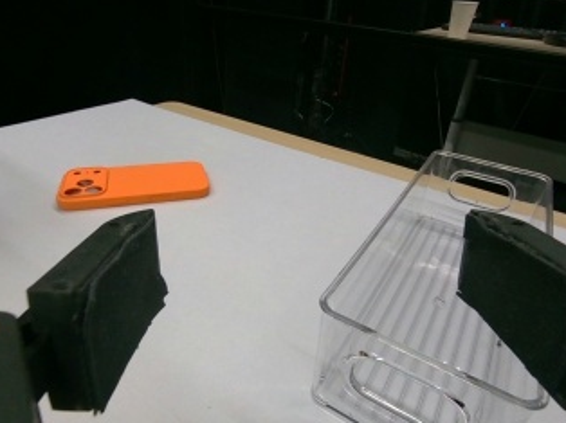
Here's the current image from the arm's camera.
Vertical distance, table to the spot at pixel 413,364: 2.6 inches
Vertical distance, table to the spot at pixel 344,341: 2.3 inches
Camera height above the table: 8.1 inches
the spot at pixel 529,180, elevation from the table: 2.9 inches
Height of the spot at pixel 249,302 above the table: 0.0 inches
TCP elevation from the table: 5.7 inches
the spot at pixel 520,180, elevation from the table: 2.8 inches
